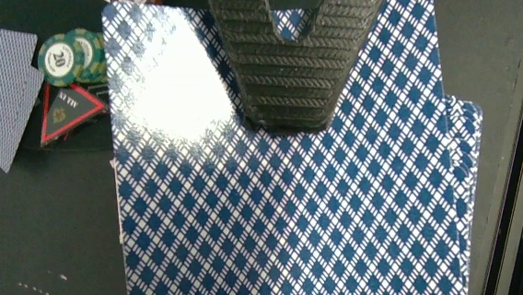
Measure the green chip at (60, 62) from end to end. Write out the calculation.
Real span ~ 4.0 cm
Endpoints: (60, 34), (60, 86)
Span in pixels = 86 - 34 = 52 px
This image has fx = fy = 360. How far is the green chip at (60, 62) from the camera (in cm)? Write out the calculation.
Depth = focal length * real span / span in pixels = 360 * 4.0 / 52 = 27.7 cm
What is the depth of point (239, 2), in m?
0.062
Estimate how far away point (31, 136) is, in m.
0.298
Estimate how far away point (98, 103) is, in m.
0.279
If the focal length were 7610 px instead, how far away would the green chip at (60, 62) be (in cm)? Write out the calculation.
Depth = focal length * real span / span in pixels = 7610 * 4.0 / 52 = 585.4 cm
